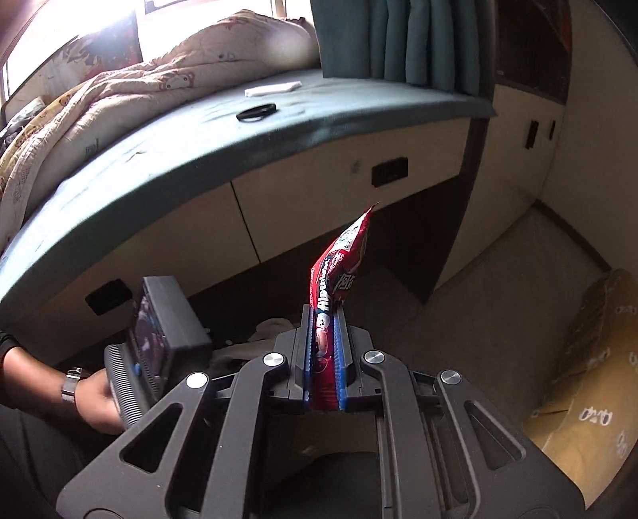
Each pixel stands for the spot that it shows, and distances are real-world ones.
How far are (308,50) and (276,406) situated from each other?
3.047ft

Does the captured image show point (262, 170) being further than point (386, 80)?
No

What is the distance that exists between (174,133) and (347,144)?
0.829 feet

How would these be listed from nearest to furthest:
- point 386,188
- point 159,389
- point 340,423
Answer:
point 159,389 < point 386,188 < point 340,423

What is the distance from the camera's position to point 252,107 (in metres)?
0.305

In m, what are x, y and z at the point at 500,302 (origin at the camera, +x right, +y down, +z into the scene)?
(0.793, 0.219, 0.853)

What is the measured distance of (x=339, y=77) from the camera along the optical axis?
46.4 centimetres

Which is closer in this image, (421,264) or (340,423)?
(340,423)

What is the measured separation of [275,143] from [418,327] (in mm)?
854

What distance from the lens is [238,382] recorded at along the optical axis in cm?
6.6

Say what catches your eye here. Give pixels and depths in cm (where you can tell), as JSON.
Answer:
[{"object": "quilt", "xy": [100, 104]}, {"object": "wristwatch", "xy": [74, 385]}, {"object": "white tissue pack", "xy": [273, 89], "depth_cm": 36.5}, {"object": "green sheet", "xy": [168, 168], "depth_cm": 19.0}, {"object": "black ring", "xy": [256, 112]}, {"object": "red snack wrapper", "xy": [343, 264], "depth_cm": 12.3}]

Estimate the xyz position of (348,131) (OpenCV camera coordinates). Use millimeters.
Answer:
(30, -130, 239)

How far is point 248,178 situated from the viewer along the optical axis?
0.841 feet

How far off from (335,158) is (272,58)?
0.544 metres

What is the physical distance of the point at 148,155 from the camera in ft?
0.774

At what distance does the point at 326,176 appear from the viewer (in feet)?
1.014

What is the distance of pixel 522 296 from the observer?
0.848 meters

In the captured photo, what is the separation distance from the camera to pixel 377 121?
252 millimetres
